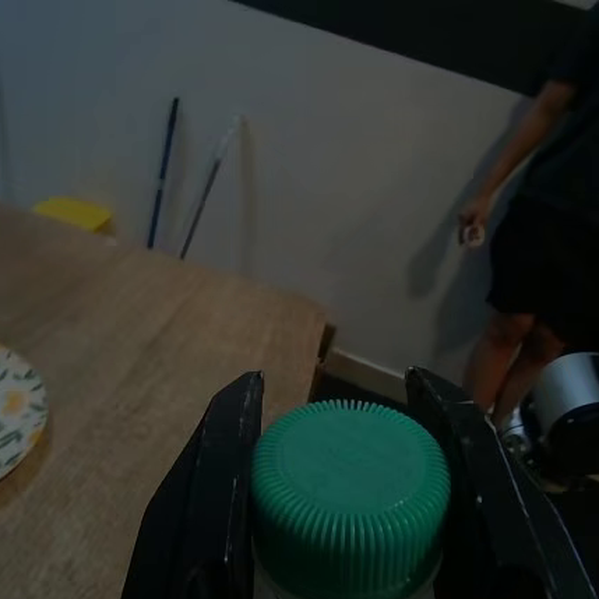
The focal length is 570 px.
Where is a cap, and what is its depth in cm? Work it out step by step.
Pixel: (351, 494)
Edge pixels: (253, 500), (445, 513)
Size in the image = sqrt((445 - 253)**2 + (513 - 500)**2) = 192 px
Real size ~ 2.5 cm
Distance = focal length * real size / size in the image = 570 * 2.5 / 192 = 7.4 cm
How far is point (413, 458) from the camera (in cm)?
7.7
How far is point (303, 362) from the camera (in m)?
0.52
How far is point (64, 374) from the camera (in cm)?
41.4
